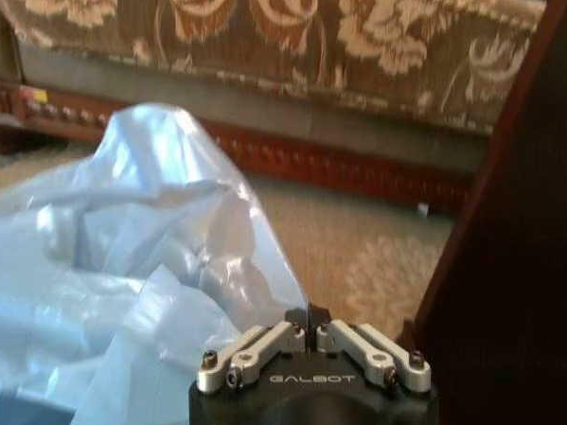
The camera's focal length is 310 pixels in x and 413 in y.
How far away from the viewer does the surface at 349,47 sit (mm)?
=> 604
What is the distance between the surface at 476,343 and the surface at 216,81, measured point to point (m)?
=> 0.587
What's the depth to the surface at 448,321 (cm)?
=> 47.7
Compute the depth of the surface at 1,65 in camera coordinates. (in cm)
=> 69.0
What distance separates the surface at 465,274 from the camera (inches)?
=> 17.8
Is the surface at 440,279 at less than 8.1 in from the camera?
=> no
